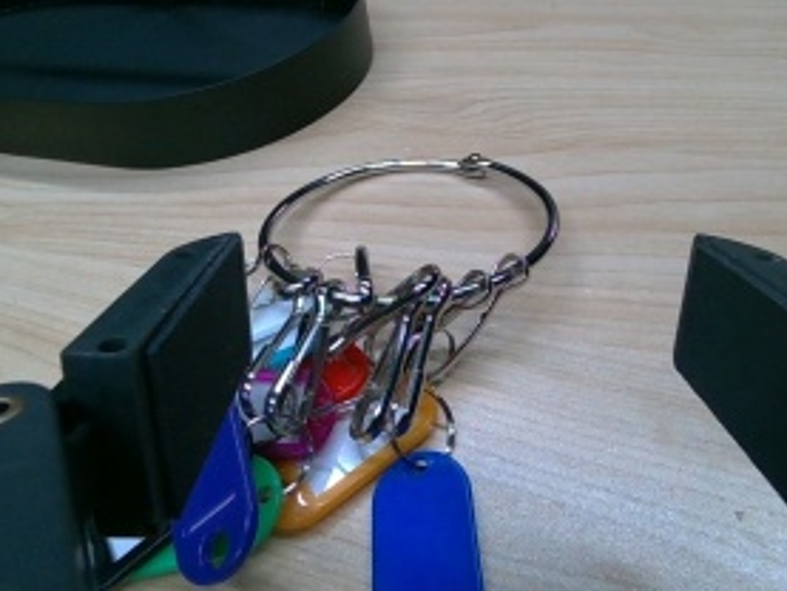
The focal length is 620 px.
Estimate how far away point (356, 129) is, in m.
0.244
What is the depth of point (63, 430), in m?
0.065
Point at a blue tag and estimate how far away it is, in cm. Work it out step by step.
Location: (424, 527)
Endpoints: (373, 521), (473, 521)
Size in pixels = 473 - 373 = 100 px
True size ~ 2.0 cm
Depth = focal length * true size / size in pixels = 620 * 2.0 / 100 = 12.4 cm
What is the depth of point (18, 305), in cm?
19.3
